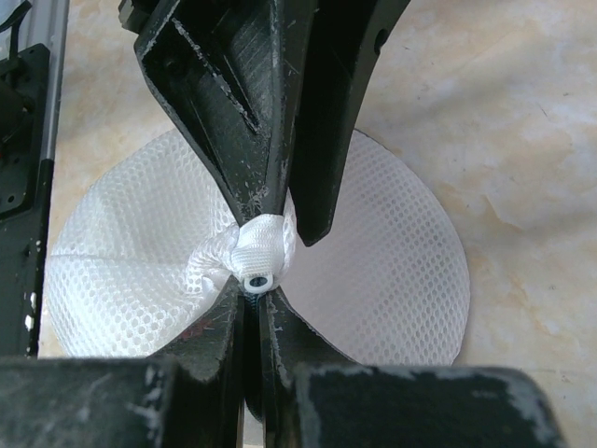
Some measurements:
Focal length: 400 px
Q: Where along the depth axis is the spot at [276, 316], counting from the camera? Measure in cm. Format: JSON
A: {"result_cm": 10.1}
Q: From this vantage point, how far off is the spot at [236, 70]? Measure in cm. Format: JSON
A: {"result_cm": 13.3}
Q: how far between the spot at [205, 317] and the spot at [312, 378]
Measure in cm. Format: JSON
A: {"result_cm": 7.1}
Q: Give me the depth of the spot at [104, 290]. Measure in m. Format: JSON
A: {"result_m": 0.165}
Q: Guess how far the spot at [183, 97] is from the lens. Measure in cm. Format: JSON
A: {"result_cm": 14.2}
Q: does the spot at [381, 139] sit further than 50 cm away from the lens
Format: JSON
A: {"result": false}
